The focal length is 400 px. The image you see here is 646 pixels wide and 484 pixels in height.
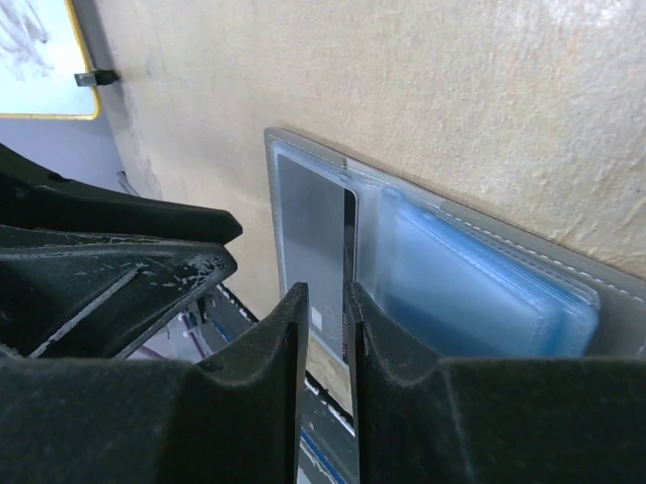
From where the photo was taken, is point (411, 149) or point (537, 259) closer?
point (537, 259)

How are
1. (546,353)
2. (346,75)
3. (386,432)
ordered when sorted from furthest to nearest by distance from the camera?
(346,75) > (546,353) > (386,432)

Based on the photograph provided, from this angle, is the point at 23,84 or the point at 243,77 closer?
the point at 243,77

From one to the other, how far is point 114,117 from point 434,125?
0.577 m

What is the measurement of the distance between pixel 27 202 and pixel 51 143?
0.570 meters

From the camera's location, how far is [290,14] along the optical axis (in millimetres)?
148

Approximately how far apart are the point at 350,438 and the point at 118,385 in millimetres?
222

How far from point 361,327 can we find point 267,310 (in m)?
0.192

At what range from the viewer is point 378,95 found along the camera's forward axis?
12.4 centimetres

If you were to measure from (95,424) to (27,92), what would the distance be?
59.1 centimetres

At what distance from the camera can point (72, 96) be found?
45.8 cm

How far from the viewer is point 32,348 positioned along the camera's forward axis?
0.473ft

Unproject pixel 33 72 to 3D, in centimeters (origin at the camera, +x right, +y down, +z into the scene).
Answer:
(-33.3, -19.5, 46.2)

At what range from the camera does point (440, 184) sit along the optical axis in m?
0.115

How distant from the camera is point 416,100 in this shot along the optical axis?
4.43 inches

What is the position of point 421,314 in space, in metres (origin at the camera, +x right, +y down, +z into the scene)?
(0.030, 0.022, 0.122)

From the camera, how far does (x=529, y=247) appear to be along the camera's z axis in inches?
3.82

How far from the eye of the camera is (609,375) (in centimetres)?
3.3

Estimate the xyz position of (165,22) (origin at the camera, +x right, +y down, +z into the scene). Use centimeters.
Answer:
(-10.4, -14.5, 26.4)

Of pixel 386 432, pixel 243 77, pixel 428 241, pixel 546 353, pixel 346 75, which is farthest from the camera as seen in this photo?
pixel 243 77

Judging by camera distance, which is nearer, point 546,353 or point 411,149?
point 546,353

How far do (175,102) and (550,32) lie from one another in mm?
280

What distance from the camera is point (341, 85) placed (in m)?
0.137
